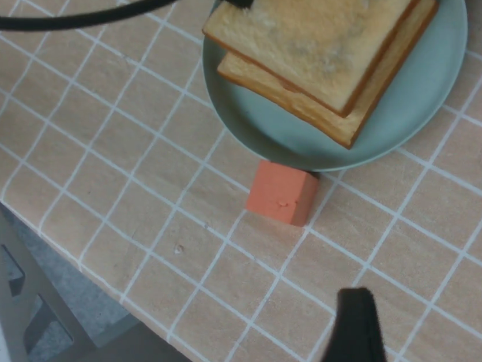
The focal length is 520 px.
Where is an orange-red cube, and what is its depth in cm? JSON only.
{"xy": [285, 185], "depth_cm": 34.1}
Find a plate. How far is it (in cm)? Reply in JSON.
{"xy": [282, 139], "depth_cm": 38.2}
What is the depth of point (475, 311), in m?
0.33
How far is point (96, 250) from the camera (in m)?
0.41
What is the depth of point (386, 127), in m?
0.36
